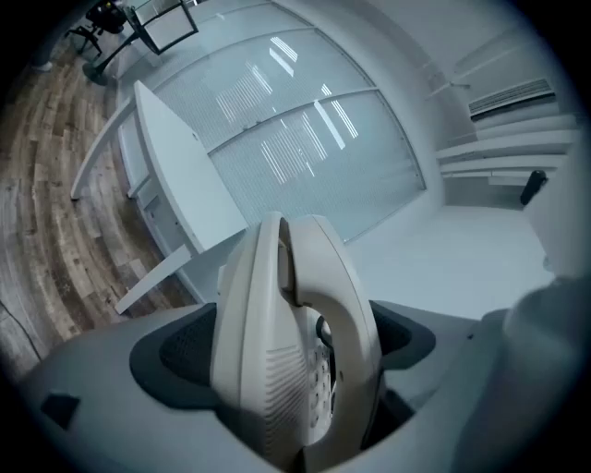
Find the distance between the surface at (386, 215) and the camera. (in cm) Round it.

108 cm

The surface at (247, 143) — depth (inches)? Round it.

34 in

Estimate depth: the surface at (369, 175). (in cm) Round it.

101 cm

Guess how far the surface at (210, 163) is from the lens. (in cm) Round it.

80 cm

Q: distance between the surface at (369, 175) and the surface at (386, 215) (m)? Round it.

0.38 m

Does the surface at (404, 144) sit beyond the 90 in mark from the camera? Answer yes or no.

no

